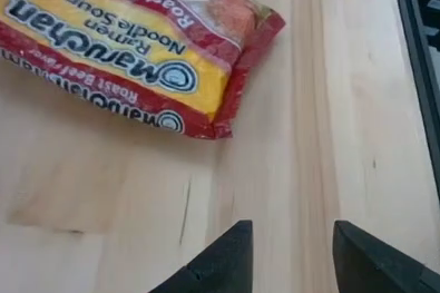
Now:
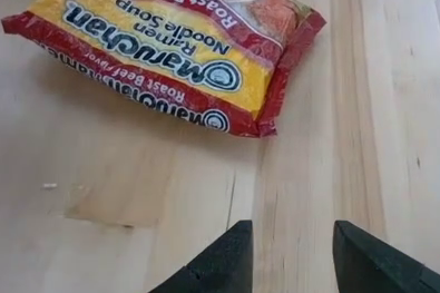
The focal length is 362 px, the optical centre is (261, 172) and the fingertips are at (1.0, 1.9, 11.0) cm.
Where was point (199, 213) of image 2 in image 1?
[154, 217]
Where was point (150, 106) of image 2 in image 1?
[101, 106]
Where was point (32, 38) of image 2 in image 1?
out of view
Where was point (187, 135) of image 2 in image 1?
[140, 136]
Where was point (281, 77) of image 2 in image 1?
[238, 78]
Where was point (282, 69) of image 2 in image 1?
[239, 70]
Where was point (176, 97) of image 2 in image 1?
[129, 97]
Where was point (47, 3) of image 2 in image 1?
out of view
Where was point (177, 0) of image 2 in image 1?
out of view
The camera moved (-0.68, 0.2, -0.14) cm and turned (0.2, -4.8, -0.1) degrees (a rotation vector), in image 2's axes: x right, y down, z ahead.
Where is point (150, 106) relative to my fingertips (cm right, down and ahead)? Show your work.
Same point in image 1: (101, 106)
Lens distortion: small
Corrected for the turn = (101, 106) rotated by (-0.2, 4.8, 0.1) degrees = (136, 109)
Parallax in x = 136 − 150 = -14 px
Pixels from centre = 136 − 261 = -125 px
Depth = (focal length × move right − pixels from centre × move ahead) ÷ parallax = (362 × (-0.68) − (-125) × (-0.14)) ÷ (-14) = (-246.16 − 17.5) ÷ (-14) = -263.66 ÷ (-14) = 18.8 cm
Right of the camera = (x − centre x) × depth ÷ focal length = (150 − 261) × 18.8 ÷ 362 = -5.8 cm
Down from the camera = (y − centre y) × depth ÷ focal length = (106 − 172) × 18.8 ÷ 362 = -3.4 cm
From the fingertips = (right, down, depth) − fingertips = (-5.8, -3.4, 18.8) − (1.0, 1.9, 11.0) = (-6.8, -5.3, 7.8) cm
Between the fingers? no
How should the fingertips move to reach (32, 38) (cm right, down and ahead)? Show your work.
Same point in image 1: out of view, so can't triangulate
Depth ≈ 17.8 cm
Right of the camera ≈ -11.4 cm
Down from the camera ≈ -6.7 cm
From the fingertips = (right, down, depth) − fingertips = (-11.4, -6.7, 17.8) − (1.0, 1.9, 11.0) = (-12.4, -8.6, 6.8) cm
Between the fingers? no
